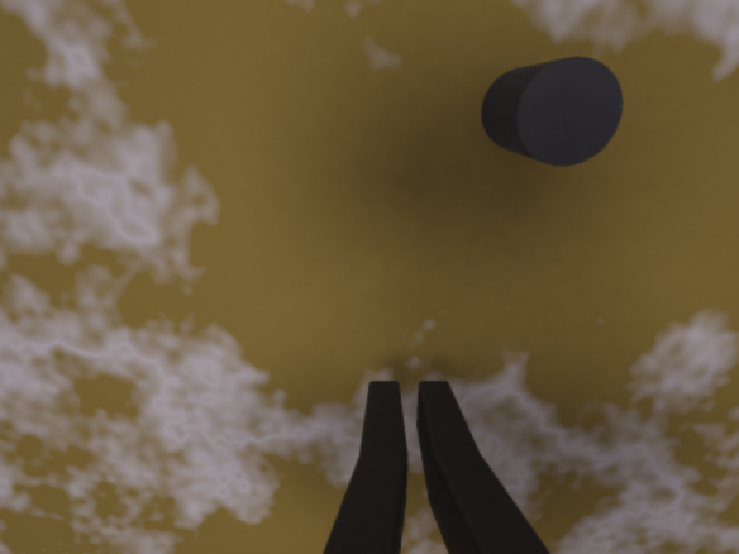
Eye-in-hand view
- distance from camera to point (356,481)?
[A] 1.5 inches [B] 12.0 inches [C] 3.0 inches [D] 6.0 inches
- C
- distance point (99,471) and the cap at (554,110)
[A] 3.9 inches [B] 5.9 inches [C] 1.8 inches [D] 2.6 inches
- B
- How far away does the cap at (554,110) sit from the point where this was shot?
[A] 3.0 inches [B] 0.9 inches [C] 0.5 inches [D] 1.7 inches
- A
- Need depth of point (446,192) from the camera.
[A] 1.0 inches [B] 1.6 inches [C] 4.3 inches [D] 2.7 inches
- C
